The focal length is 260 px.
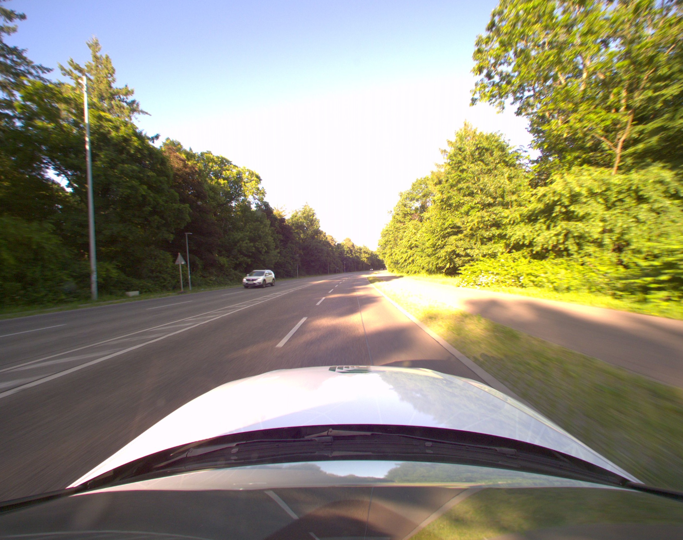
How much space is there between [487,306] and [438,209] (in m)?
16.7

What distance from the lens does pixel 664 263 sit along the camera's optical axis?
7028 millimetres

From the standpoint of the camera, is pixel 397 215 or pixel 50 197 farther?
pixel 397 215

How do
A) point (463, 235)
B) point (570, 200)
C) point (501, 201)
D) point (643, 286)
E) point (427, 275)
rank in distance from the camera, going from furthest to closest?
point (427, 275), point (463, 235), point (501, 201), point (570, 200), point (643, 286)

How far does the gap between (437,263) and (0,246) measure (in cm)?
2931

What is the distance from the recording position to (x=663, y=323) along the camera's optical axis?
5.70 m

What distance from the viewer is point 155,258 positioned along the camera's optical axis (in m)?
21.6

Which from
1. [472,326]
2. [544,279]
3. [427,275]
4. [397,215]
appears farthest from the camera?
[397,215]

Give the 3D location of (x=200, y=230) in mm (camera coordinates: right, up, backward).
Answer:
(-16347, 4225, -28682)

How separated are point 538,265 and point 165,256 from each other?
26824 mm

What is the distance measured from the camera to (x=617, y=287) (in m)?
8.35

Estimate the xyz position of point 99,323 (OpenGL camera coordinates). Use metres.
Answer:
(-7.66, -1.68, -7.95)

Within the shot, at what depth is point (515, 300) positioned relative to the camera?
1002 cm

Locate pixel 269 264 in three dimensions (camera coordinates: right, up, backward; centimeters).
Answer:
(-1238, 56, -4117)

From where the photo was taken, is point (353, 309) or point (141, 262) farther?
point (141, 262)

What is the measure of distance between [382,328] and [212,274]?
28.5 m

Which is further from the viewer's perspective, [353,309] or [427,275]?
[427,275]

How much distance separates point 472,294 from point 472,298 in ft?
4.67

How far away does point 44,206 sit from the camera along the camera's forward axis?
56.3 feet

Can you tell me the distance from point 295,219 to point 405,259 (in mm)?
39722

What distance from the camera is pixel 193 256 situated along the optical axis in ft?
91.3

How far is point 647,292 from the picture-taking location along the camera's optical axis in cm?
707

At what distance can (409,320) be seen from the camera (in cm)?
753
